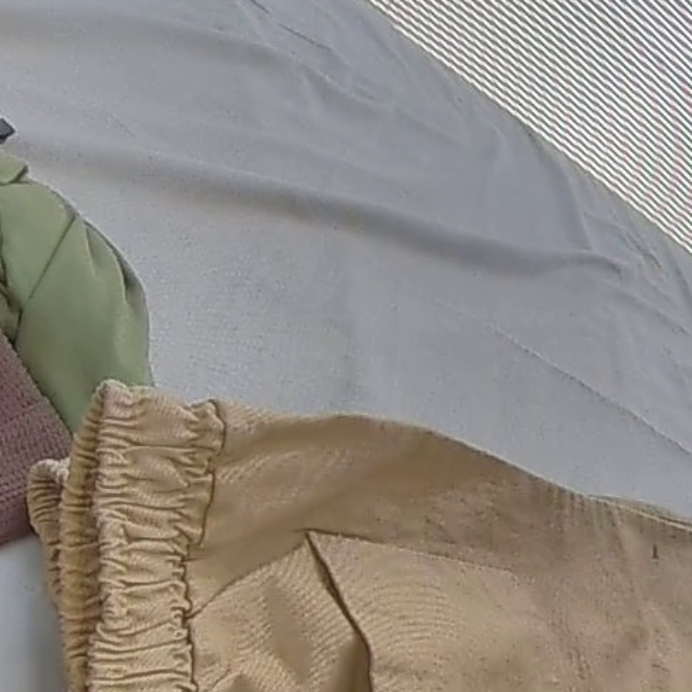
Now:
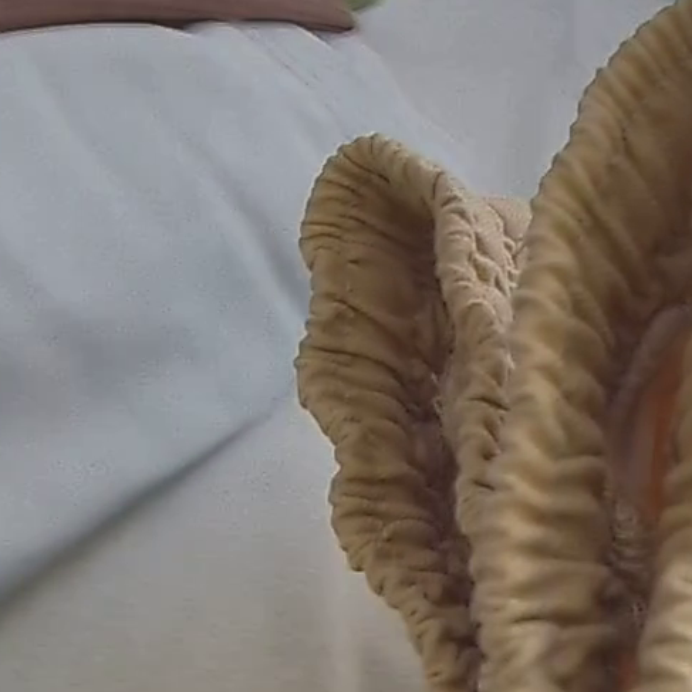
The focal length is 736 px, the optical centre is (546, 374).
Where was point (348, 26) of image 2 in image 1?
hidden
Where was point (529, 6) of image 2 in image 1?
[310, 331]
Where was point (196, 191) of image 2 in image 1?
out of view
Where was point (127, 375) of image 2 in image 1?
out of view
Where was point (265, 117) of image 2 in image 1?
[16, 669]
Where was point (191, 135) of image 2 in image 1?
out of view
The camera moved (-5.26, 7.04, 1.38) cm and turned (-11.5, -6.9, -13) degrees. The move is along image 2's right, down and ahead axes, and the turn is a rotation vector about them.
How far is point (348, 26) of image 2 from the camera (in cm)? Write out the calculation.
In image 1: hidden, so can't triangulate
Estimated depth ≈ 20.9 cm
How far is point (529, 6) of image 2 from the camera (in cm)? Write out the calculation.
In image 1: (310, 331)
Lens distortion: too large to triangulate
Estimated depth ≈ 35.3 cm
